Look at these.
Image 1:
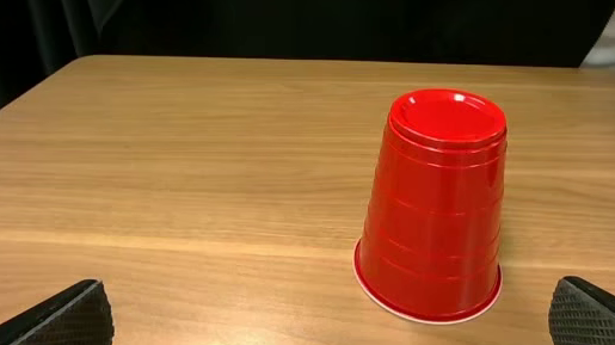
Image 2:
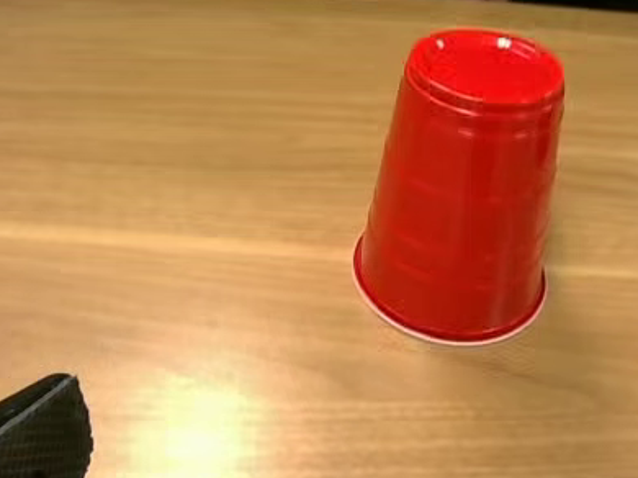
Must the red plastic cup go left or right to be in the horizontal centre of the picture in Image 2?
left
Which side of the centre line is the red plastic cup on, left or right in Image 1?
right
